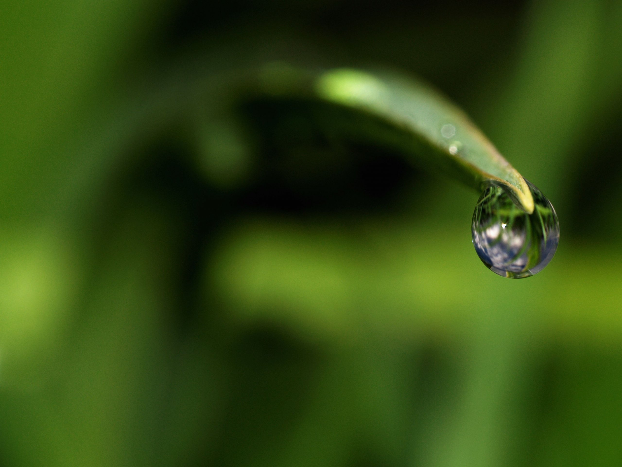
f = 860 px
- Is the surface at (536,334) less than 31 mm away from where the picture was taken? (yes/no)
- no
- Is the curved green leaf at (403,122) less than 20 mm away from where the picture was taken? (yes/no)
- no
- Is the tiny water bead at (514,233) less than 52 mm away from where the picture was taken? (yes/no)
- yes
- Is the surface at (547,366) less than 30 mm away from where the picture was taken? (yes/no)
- no
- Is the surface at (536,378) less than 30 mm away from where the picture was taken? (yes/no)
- no
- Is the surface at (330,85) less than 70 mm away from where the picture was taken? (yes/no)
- yes
